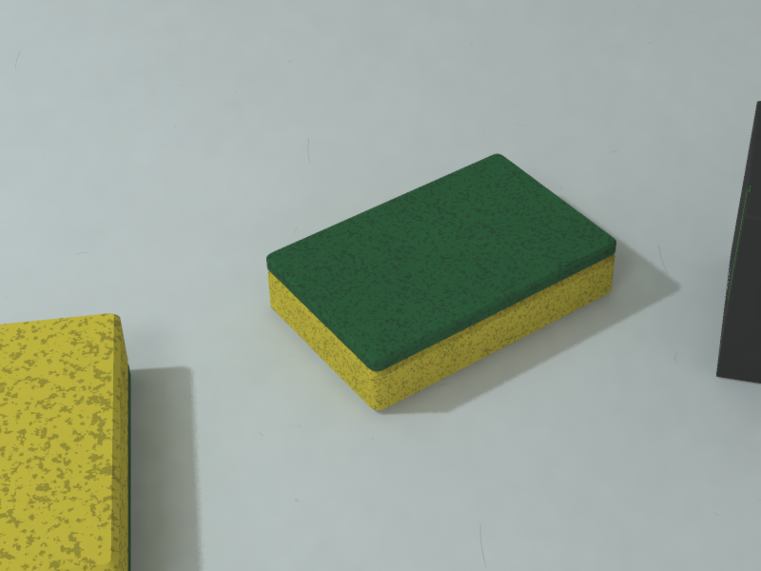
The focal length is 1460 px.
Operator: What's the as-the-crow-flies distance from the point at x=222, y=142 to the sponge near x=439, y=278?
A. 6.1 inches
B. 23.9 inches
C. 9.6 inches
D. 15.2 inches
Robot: A.
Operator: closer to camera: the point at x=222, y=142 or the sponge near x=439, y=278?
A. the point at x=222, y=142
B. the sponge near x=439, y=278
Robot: B.
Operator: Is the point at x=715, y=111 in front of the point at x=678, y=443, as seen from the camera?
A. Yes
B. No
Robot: B.
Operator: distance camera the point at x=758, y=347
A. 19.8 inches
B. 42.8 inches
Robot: A.
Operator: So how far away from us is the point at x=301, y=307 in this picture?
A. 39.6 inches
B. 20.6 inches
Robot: B.
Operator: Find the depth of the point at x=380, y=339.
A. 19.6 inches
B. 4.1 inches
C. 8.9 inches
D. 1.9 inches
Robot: A.
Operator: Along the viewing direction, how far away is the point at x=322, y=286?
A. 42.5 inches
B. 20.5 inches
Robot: B.
